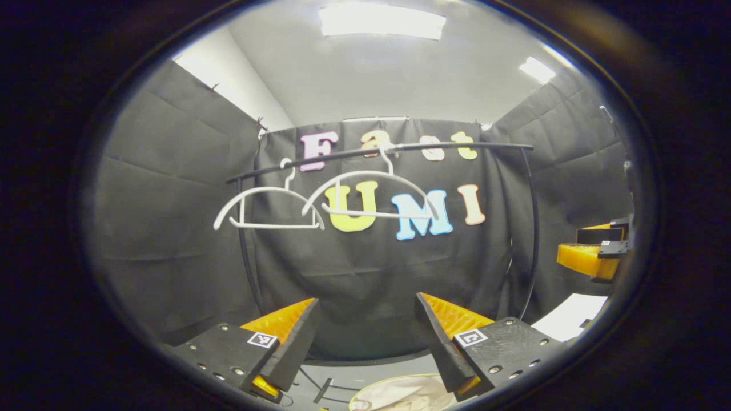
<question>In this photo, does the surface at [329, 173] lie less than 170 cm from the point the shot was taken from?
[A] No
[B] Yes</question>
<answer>[B] Yes</answer>
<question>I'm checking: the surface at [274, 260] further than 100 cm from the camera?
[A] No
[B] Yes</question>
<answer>[A] No</answer>
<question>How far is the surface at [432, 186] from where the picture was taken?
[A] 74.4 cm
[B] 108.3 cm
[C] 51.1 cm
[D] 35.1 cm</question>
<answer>[A] 74.4 cm</answer>
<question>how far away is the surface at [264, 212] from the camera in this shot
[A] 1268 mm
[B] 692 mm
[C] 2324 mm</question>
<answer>[B] 692 mm</answer>
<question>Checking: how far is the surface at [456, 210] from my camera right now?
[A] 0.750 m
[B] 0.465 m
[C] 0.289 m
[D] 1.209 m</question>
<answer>[A] 0.750 m</answer>
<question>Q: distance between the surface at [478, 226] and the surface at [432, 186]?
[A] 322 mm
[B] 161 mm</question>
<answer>[A] 322 mm</answer>
